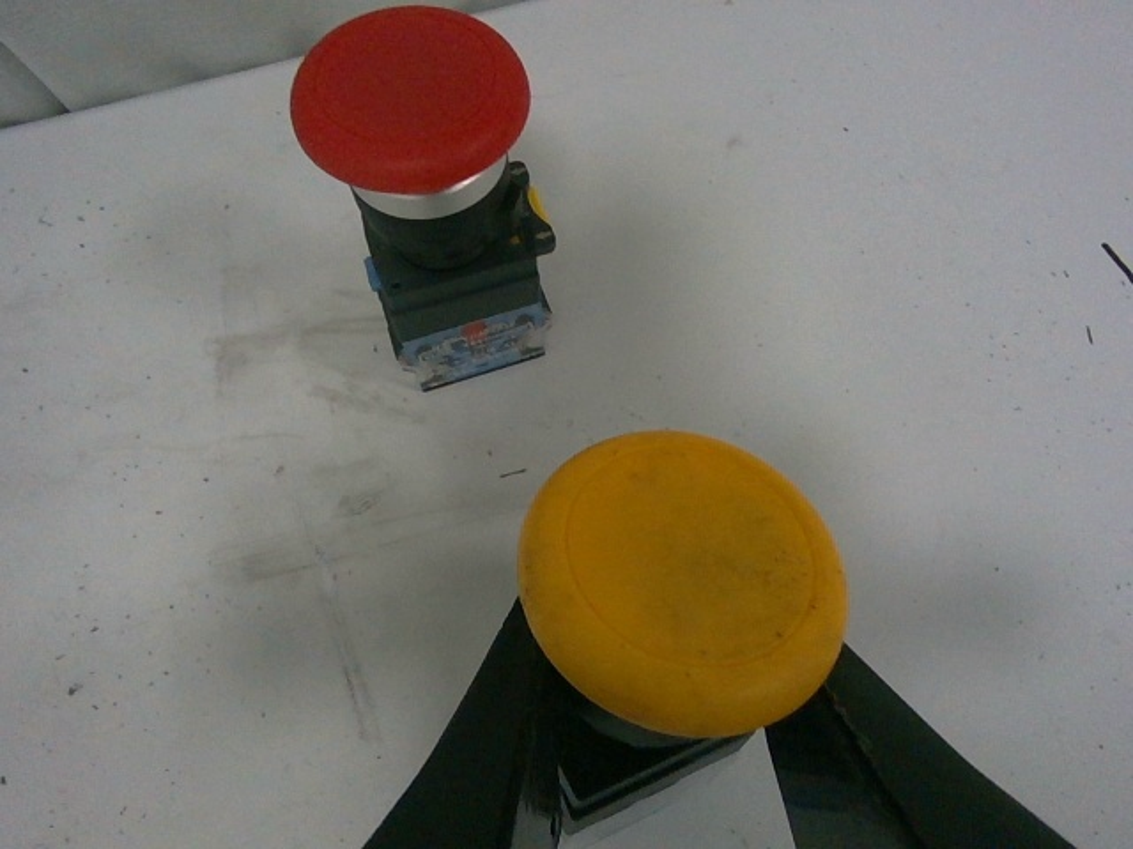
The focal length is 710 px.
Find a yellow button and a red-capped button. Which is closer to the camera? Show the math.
Yellow button: pixel (682, 584), depth ≈ 7.1 cm
Red-capped button: pixel (411, 98), depth ≈ 11.0 cm
Compare the depths: 7.1 < 11.0
Answer: yellow button
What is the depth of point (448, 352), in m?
0.16
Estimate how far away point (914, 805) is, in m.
0.06
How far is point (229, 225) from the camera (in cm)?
19.2
